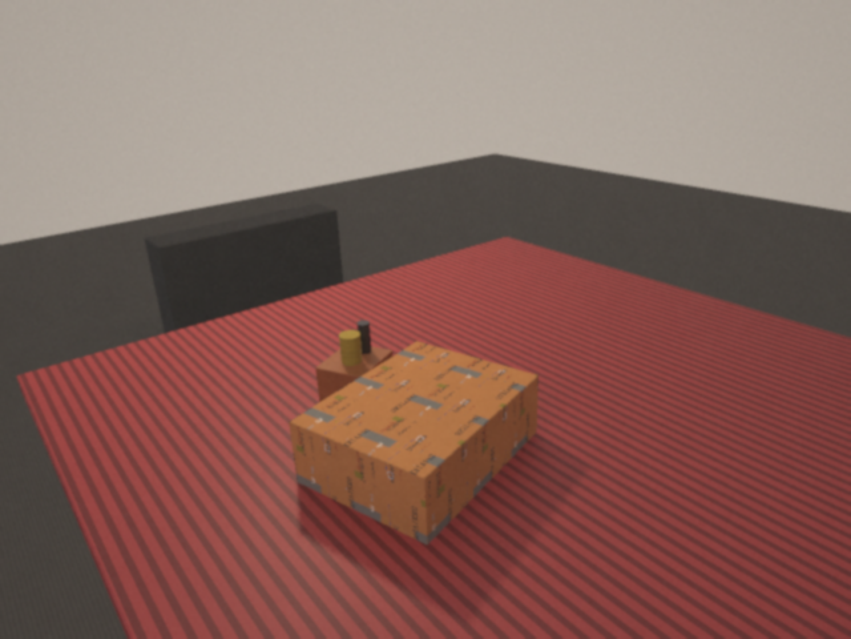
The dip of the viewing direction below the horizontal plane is 24°.
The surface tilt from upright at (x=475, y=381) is 90°.
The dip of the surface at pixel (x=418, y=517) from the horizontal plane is 90°.
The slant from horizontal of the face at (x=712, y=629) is 0°.
